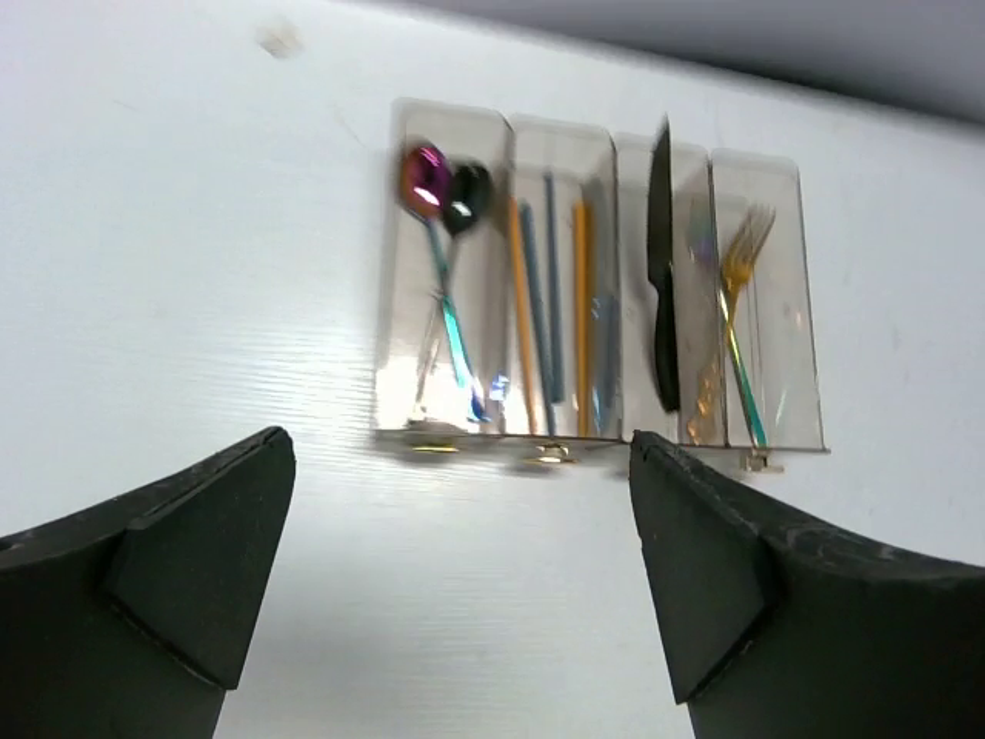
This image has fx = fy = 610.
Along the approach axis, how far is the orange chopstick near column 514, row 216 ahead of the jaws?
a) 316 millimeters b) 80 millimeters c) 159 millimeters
a) 316 millimeters
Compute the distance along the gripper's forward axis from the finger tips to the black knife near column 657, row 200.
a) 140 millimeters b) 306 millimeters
b) 306 millimeters
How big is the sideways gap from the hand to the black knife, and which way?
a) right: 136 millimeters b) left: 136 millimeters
a) right: 136 millimeters
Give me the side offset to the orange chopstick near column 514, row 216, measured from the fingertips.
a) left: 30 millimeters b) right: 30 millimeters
b) right: 30 millimeters
